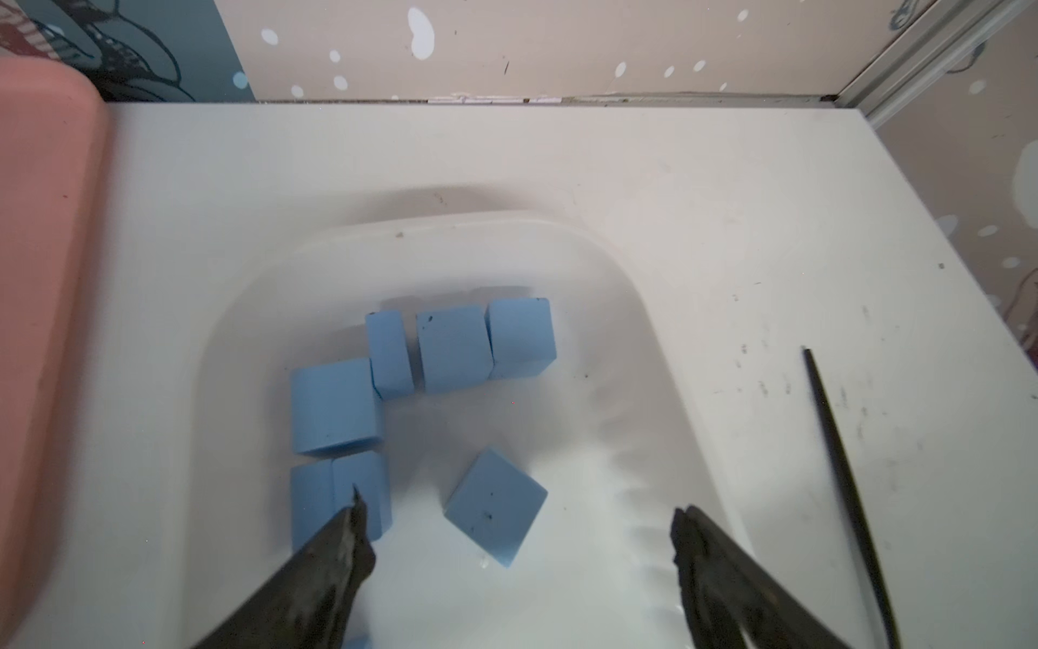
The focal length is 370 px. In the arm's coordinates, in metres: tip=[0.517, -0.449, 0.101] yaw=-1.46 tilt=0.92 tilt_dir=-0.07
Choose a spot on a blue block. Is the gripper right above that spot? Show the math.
Blue block: at (495, 503)
Going straight down, the gripper lands at: (486, 515)
Gap right in the image ≈ 0.003 m
Gap up in the image ≈ 0.004 m
Image right, in the arm's axes = (cos(yaw), sin(yaw)) = (cos(-1.46), sin(-1.46)) = (0.111, -0.994)
Image up, in the arm's axes = (-sin(yaw), cos(yaw)) = (0.994, 0.111)
Move = gap right × image right + gap up × image up = 0.003 × (0.111, -0.994) + 0.004 × (0.994, 0.111) = (0.004, -0.003) m
Target = tip + move = (0.517, -0.449) + (0.004, -0.003) = (0.521, -0.452) m
Distance to move = √(0.004² + (-0.003)²) = 0.005 m
Lined up (within 0.02 m)? 0.005 < 0.02, so yes
